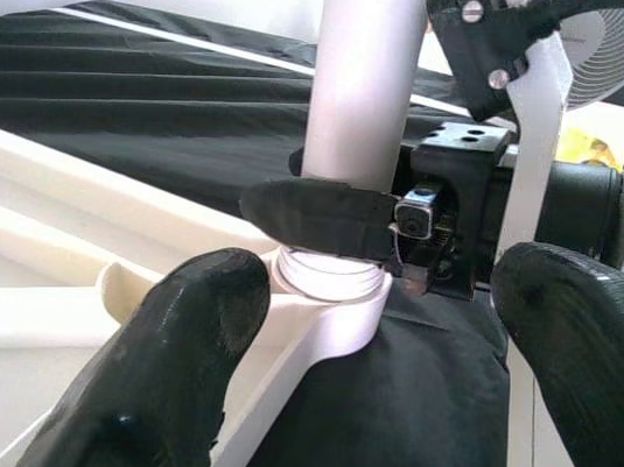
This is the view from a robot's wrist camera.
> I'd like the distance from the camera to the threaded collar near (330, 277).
That's 212 mm.
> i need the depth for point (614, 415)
Point (614, 415) sits about 61 mm away.
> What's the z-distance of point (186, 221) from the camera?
Looks like 287 mm.
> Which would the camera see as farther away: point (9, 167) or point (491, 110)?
Point (9, 167) is the farther one.
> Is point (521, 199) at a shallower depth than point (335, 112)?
Yes.
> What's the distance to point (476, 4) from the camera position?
I'd estimate 129 mm.
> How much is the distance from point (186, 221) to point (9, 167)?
Roughly 155 mm.
